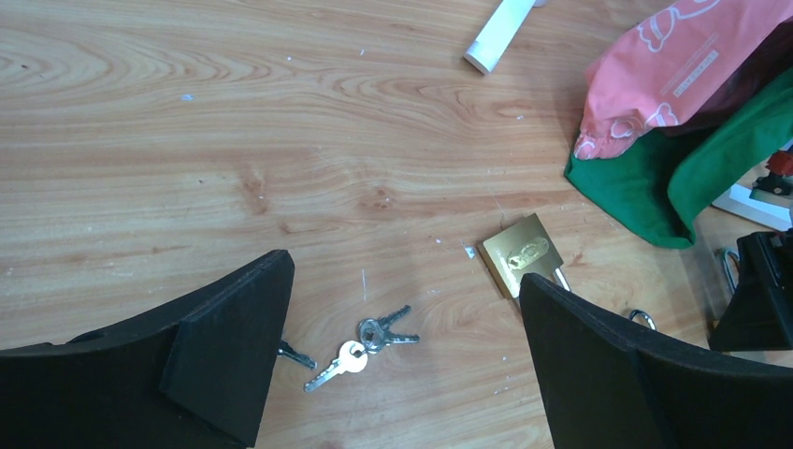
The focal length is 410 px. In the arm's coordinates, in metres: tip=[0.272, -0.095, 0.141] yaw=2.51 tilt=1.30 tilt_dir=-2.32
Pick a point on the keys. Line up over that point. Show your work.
Keys: at (360, 348)
Where the gripper would land: (326, 328)
Offset right in the image: about 0.023 m
Offset up in the image: about -0.011 m
Image right, in the arm's axes = (cos(yaw), sin(yaw)) = (cos(2.51), sin(2.51)) = (-0.807, 0.590)
Image up, in the arm's axes = (-sin(yaw), cos(yaw)) = (-0.590, -0.807)
Move = offset right * image right + offset up * image up = 0.023 * (-0.807, 0.590) + (-0.011) * (-0.590, -0.807) = (-0.012, 0.022) m
New position = tip + move = (0.272, -0.095) + (-0.012, 0.022) = (0.260, -0.073) m
Length of the move = sqrt((-0.012)^2 + 0.022^2) = 0.025 m
Lined up before the move (within 0.02 m)? 0.025 >= 0.02, so no
